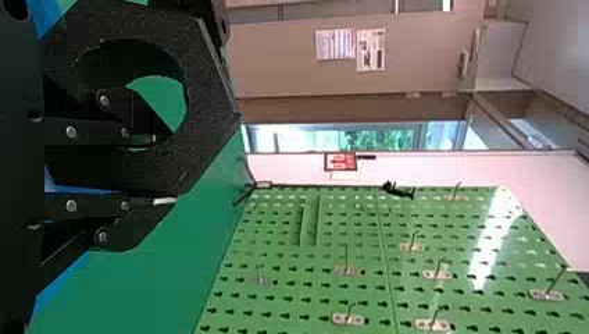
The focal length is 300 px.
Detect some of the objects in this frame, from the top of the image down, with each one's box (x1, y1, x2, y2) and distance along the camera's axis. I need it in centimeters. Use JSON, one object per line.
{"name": "white paper sheet", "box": [357, 28, 386, 72], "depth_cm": 242.1}
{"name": "white paper sheet", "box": [315, 29, 356, 60], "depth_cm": 242.8}
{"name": "red sign", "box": [325, 153, 357, 171], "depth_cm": 161.7}
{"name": "black hook", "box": [382, 181, 415, 200], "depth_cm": 100.2}
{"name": "green pegboard", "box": [196, 186, 589, 334], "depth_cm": 90.5}
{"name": "metal pegboard hook", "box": [399, 231, 424, 252], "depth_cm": 91.8}
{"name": "metal pegboard hook", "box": [333, 244, 361, 277], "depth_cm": 86.5}
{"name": "metal pegboard hook", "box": [422, 257, 453, 281], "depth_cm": 82.3}
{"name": "metal pegboard hook", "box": [529, 264, 568, 302], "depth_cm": 74.8}
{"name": "metal pegboard hook", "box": [251, 264, 271, 287], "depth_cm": 85.7}
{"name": "metal pegboard hook", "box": [332, 303, 365, 327], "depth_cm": 73.6}

